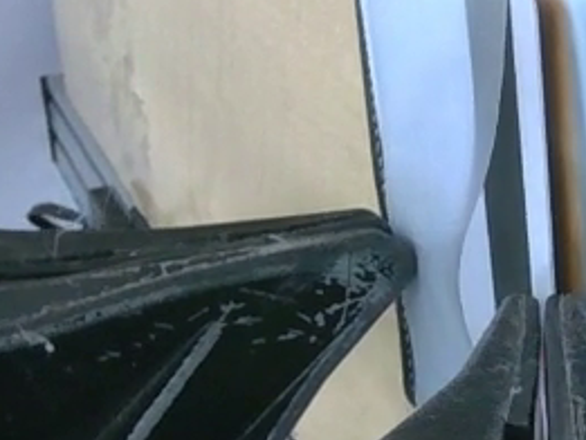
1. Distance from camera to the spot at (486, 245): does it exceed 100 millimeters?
Yes.
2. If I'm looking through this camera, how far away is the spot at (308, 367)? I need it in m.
Approx. 0.190 meters.
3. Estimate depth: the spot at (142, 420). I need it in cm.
Approx. 18.5 centimeters.
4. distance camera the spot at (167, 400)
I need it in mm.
Approx. 185 millimeters.
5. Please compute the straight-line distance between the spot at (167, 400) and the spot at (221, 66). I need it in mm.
Approx. 175 millimeters.
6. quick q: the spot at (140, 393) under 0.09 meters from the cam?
No.
